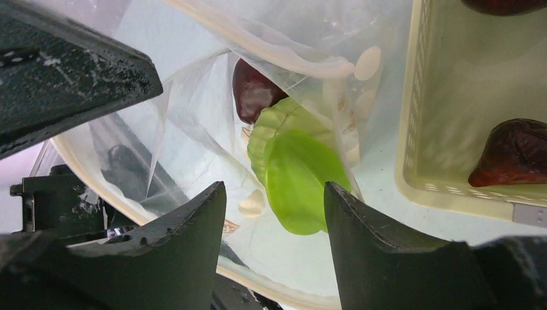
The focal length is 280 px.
gripper pushed 0.8 in where it points... still short of the small dark red wrinkled fruit @ <511, 165>?
Yes.
Is the basket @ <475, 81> inside 20 in of the manipulator's finger tips?
Yes.
Lateral shift needed to align the end effector with the small dark red wrinkled fruit @ <511, 165>? Round it.
7 in right.
